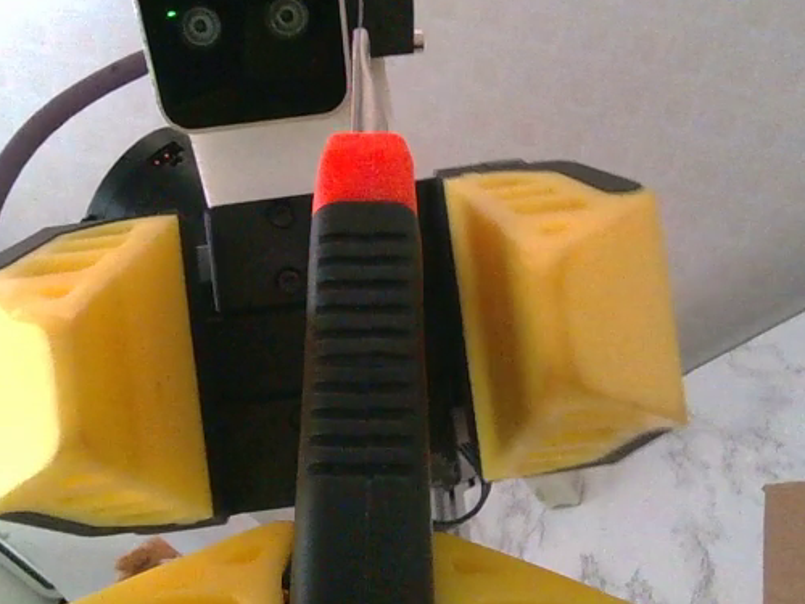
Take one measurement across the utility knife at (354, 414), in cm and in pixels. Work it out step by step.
Actual size ≈ 1.2 cm
Opposite edges: (301, 414), (427, 414)
Size in pixels = 427 − 301 = 126 px
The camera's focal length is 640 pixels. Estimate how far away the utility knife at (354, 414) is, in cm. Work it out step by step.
Distance = focal length × actual size ÷ size in pixels = 640 × 1.2 ÷ 126 = 6.1 cm
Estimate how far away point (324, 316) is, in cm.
6.4
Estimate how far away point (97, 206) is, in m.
0.21
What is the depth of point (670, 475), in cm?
58.8
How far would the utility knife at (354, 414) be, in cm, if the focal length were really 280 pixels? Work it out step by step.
Distance = focal length × actual size ÷ size in pixels = 280 × 1.2 ÷ 126 = 2.7 cm
